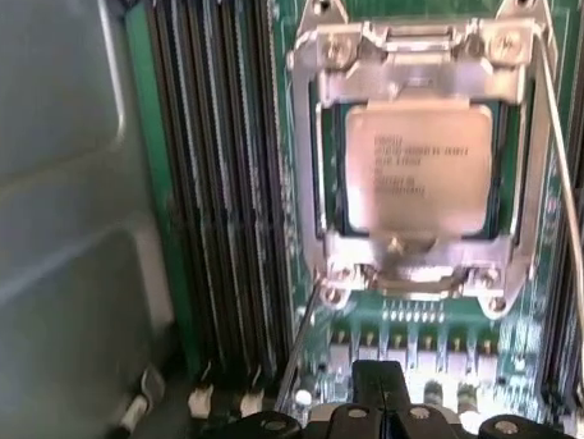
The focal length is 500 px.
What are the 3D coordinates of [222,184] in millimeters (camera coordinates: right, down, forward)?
(-23, -12, 174)

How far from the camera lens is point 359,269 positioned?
16.5cm

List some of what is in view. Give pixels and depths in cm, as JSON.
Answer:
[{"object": "metal-framed socket", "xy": [313, 114], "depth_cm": 15.3}, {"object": "cpu", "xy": [417, 164], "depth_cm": 14.7}]

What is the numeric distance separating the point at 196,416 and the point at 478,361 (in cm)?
11.5

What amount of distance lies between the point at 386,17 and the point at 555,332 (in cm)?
11.3

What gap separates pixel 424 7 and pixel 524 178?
0.187 ft

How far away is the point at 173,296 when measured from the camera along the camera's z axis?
19.5 cm

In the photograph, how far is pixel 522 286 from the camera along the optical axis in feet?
0.518

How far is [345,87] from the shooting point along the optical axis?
14.6 cm

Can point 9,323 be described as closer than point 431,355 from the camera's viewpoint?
Yes

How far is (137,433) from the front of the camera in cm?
18.0

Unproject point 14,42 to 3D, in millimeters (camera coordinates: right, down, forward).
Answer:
(-66, -42, 127)

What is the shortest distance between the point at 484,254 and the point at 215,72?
0.100 metres

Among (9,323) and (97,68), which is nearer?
(9,323)

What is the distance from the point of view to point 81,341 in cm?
15.6

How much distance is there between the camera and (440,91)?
5.47 inches

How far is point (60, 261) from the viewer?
14.5 centimetres

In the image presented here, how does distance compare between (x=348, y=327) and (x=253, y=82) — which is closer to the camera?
(x=253, y=82)
